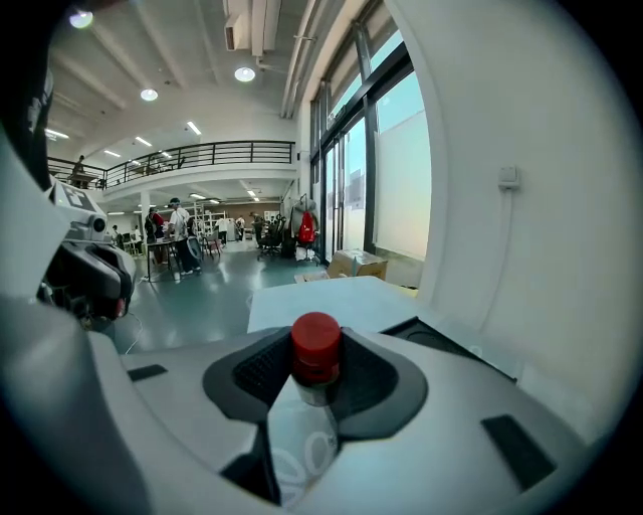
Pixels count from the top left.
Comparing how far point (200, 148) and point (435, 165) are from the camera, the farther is point (200, 148).
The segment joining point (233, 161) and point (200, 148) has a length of 1.25 m.
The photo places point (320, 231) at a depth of 3.25 m.
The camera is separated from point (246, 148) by 3.92 m.
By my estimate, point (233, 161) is 3.93 m from the camera.
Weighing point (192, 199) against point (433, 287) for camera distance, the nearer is point (433, 287).
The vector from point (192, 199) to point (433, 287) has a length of 6.66 m.
